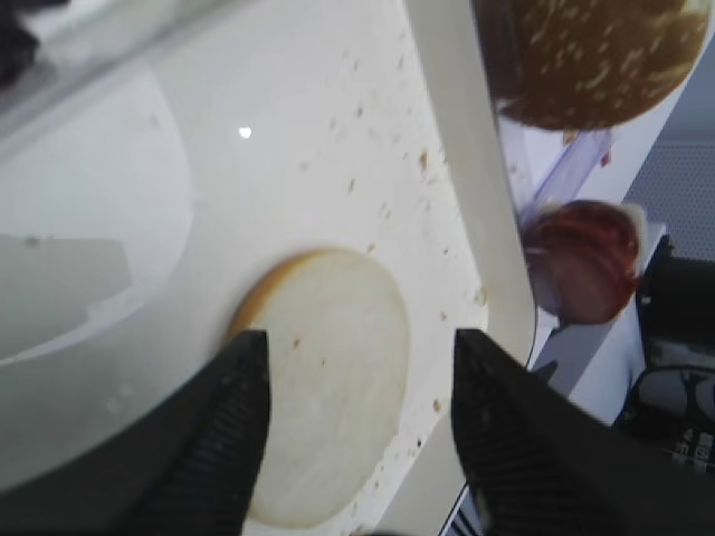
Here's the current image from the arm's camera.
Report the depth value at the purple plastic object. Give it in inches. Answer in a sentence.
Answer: It's roughly 14.2in from the lens.
